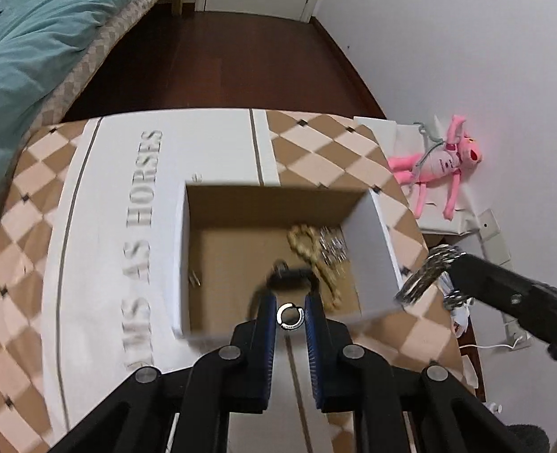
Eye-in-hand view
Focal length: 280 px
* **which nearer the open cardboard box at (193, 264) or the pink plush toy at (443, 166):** The open cardboard box
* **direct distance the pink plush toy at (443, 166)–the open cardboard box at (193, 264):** 78.2 cm
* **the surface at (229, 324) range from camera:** 23.5 cm
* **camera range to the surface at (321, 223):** 30.2 cm
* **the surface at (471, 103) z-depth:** 66.8 cm
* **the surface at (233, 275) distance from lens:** 25.9 cm
